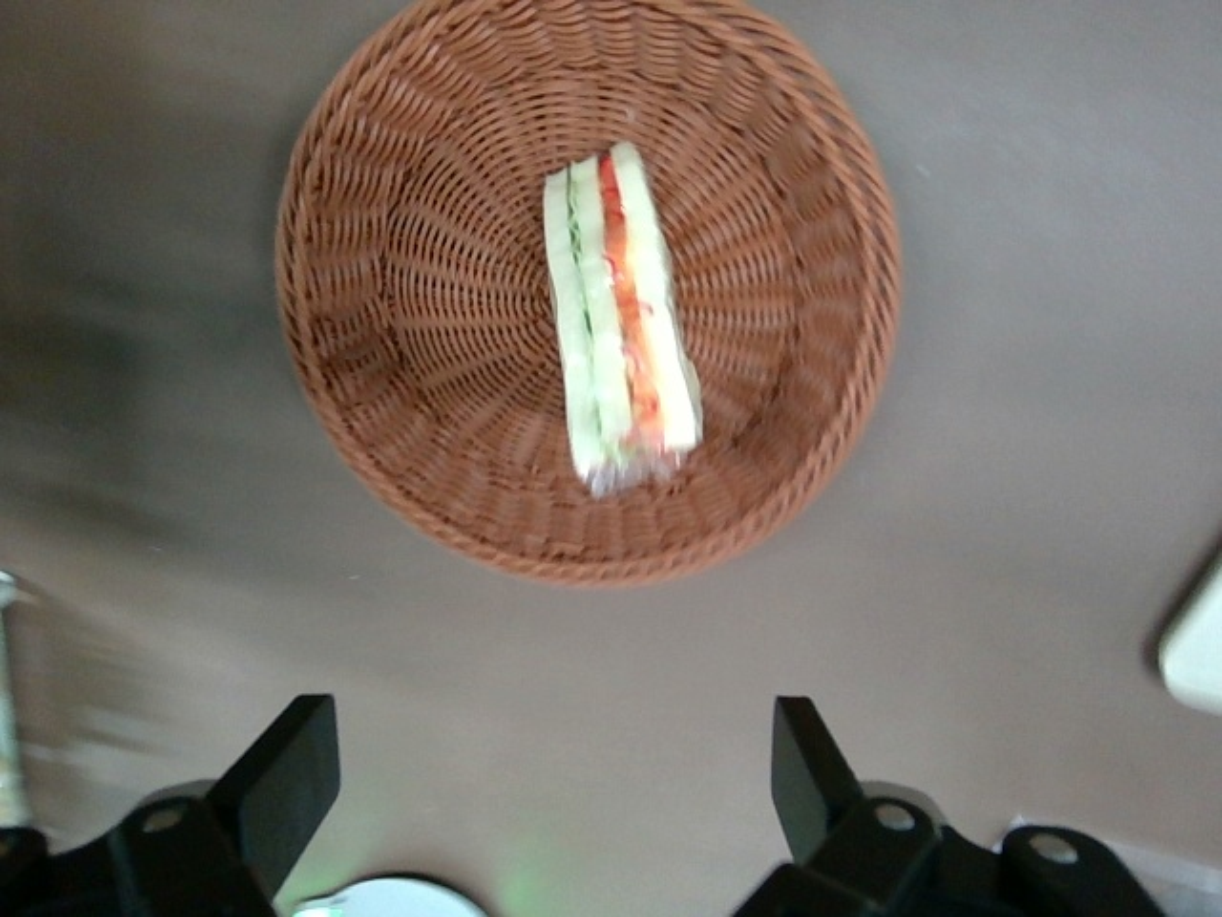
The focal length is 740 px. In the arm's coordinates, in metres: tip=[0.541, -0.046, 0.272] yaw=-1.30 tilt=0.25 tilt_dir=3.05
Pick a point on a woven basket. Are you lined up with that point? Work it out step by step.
Woven basket: pixel (409, 247)
Going straight down, the gripper lands at: (615, 459)
Gap right in the picture ≈ -0.116 m
Gap up in the picture ≈ 0.068 m
Picture right, in the arm's axes = (cos(yaw), sin(yaw)) = (cos(-1.30), sin(-1.30)) = (0.267, -0.964)
Picture up, in the arm's axes = (-sin(yaw), cos(yaw)) = (0.964, 0.267)
Move = gap right × picture right + gap up × picture up = -0.116 × (0.267, -0.964) + 0.068 × (0.964, 0.267) = (0.035, 0.130) m
New position = tip + move = (0.541, -0.046) + (0.035, 0.130) = (0.576, 0.084) m
Distance to move = √(0.035² + 0.130²) = 0.135 m
Lined up (within 0.02 m)? 0.135 ≥ 0.02, so no
